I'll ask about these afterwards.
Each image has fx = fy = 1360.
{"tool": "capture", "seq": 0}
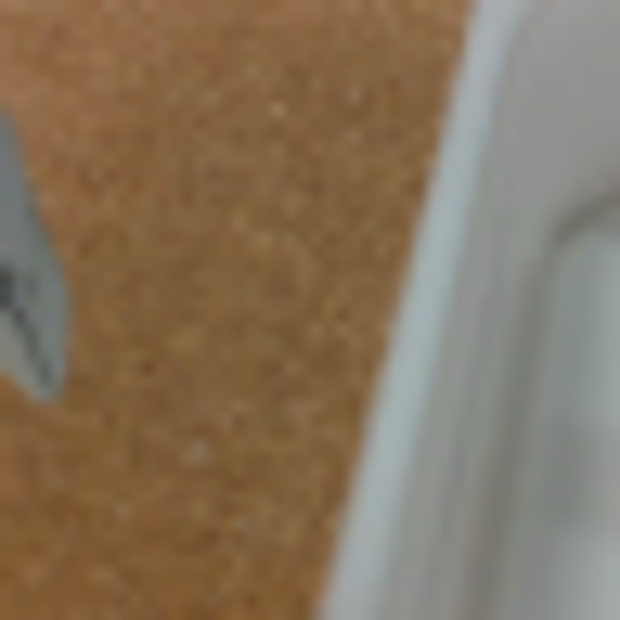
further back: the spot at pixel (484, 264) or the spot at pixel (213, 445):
The spot at pixel (213, 445).
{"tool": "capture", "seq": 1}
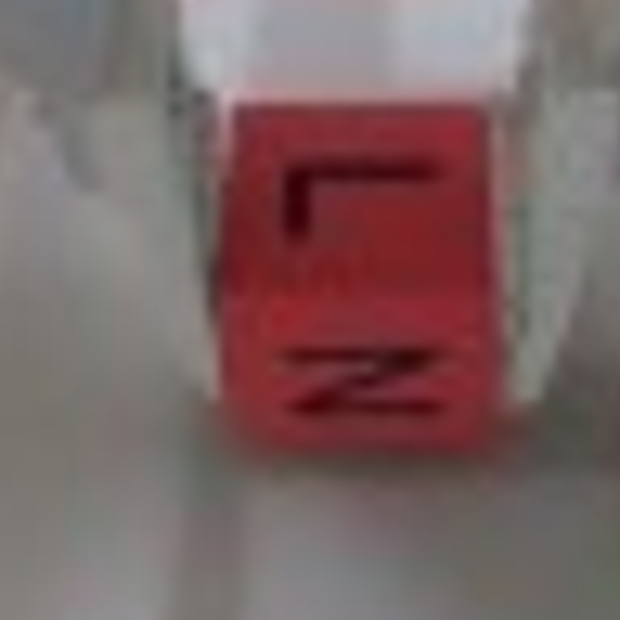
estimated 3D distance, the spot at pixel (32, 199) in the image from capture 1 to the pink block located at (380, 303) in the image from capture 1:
84 mm.
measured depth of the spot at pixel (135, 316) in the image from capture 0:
415 mm.
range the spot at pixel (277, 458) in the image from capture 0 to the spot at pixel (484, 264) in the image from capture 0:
89 mm.
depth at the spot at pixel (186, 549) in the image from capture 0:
369 mm.
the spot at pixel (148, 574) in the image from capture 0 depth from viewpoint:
366 mm.
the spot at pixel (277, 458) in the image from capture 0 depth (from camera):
385 mm.
